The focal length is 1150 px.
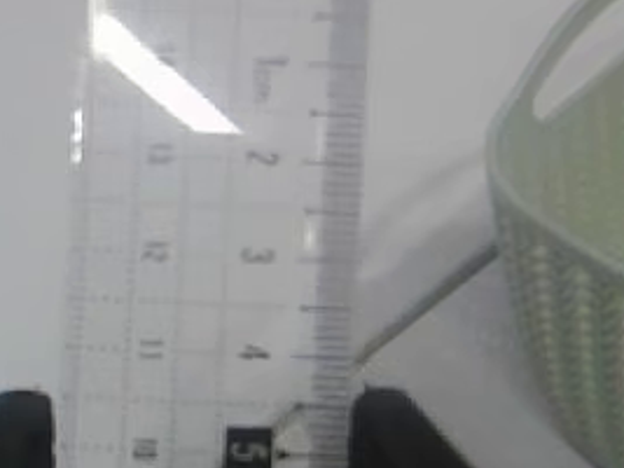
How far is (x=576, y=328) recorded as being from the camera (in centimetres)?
26.2

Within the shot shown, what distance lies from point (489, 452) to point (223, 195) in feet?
0.73

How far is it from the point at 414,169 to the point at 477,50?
0.239 ft

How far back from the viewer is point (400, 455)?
0.343 ft

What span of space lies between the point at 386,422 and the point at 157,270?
0.03 meters

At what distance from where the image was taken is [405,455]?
105 mm

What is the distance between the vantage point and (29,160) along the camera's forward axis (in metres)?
0.44

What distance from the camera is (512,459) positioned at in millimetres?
319

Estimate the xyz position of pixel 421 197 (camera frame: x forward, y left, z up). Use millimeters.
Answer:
(396, -37, 12)

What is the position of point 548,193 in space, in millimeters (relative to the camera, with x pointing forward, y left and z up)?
(301, -59, 11)

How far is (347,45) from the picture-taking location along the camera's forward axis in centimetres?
11.5

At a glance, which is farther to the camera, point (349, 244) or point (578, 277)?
point (578, 277)

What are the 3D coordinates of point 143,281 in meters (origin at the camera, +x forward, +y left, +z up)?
(0.116, 0.017, -0.005)

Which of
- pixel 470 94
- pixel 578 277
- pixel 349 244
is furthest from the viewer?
pixel 470 94

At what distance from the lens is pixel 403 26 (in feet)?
1.55

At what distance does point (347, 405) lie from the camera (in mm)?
119

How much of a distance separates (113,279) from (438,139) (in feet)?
1.02

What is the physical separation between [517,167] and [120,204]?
178 mm

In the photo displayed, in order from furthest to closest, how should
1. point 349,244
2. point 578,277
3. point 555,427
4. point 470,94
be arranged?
point 470,94
point 555,427
point 578,277
point 349,244

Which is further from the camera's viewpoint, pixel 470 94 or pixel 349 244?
pixel 470 94

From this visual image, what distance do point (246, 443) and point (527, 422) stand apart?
0.720 feet

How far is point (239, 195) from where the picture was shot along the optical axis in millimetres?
116
